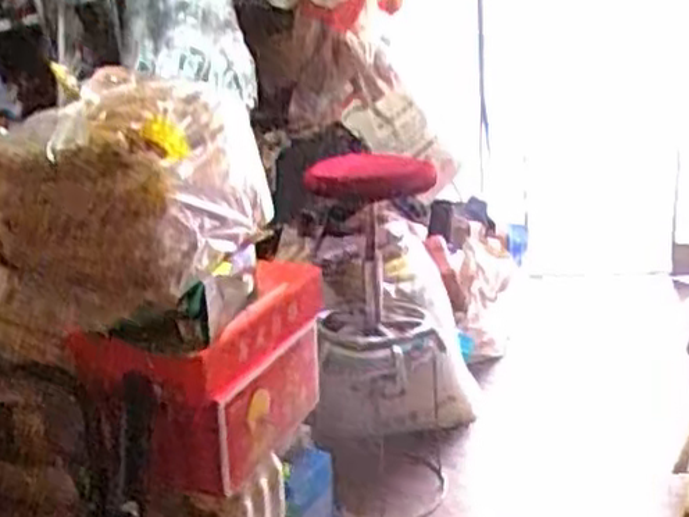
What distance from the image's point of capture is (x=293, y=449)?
223.7 cm

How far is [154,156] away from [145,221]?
0.346 ft

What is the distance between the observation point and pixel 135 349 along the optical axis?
169.2 cm

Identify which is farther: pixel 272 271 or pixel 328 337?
pixel 328 337

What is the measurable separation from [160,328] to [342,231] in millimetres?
1025

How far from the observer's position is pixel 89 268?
1550 millimetres

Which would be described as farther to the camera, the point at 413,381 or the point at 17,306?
the point at 413,381

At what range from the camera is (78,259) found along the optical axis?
1.552 metres

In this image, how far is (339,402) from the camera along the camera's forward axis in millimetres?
2798

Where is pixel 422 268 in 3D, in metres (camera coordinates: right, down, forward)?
(0.230, 0.031, 2.854)

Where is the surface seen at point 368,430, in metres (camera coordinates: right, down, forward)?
(0.074, 0.520, 2.937)

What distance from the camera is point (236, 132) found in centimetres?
190.3

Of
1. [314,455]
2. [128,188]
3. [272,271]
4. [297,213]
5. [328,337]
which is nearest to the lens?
[128,188]

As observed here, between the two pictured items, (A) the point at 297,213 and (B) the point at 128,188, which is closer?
(B) the point at 128,188

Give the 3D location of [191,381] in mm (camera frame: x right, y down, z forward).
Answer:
(-269, 216, 1688)

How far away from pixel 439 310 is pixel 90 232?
1.477m

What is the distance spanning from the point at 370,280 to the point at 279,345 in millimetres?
830

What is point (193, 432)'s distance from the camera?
1.658m

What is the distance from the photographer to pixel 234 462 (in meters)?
1.741

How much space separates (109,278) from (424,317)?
1306 millimetres

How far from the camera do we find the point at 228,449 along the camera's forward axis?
1.714m

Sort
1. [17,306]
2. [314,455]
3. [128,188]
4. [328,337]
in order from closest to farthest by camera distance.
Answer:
1. [128,188]
2. [17,306]
3. [314,455]
4. [328,337]

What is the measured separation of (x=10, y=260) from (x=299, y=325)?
55.5 cm
